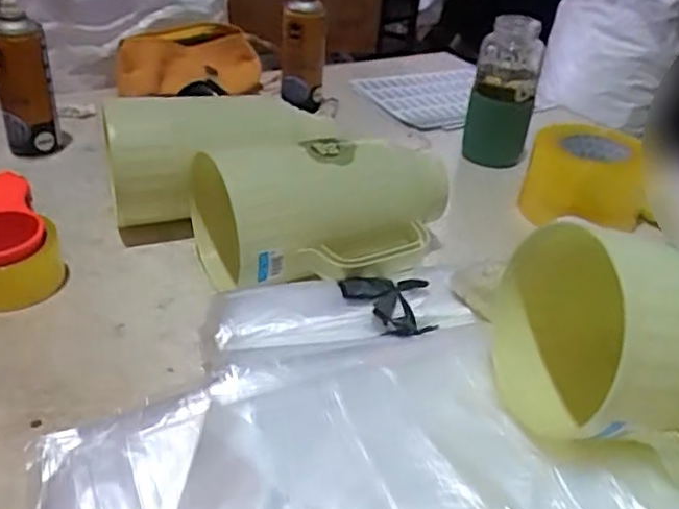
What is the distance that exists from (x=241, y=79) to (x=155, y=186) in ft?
1.45

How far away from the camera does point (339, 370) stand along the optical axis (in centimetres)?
47.2

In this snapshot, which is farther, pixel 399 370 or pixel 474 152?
pixel 474 152

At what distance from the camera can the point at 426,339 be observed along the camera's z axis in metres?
0.53

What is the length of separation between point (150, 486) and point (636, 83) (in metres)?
1.92

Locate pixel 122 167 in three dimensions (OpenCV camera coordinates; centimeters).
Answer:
(-21.7, -8.7, 66.0)

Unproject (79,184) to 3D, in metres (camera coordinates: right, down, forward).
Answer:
(-0.344, -0.093, 0.872)

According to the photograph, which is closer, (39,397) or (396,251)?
(39,397)

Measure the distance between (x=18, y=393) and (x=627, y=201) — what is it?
2.098 ft

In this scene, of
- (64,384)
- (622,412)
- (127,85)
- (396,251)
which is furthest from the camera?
(127,85)

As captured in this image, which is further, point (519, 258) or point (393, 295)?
point (393, 295)

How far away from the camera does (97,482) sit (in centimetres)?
38.8

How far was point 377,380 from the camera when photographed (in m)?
0.47

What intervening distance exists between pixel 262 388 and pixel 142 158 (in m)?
0.32

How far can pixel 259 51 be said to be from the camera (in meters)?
1.04

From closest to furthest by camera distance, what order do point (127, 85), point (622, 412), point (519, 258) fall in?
point (622, 412), point (519, 258), point (127, 85)

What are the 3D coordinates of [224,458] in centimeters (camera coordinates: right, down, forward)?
(-6.3, 11.3, 36.5)

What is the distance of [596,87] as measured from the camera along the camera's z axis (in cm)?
196.4

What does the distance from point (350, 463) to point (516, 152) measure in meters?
0.61

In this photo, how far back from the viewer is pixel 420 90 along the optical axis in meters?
1.13

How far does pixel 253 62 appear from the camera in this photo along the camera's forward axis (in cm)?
104.3

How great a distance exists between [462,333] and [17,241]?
0.40 m

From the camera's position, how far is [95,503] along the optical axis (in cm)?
37.6
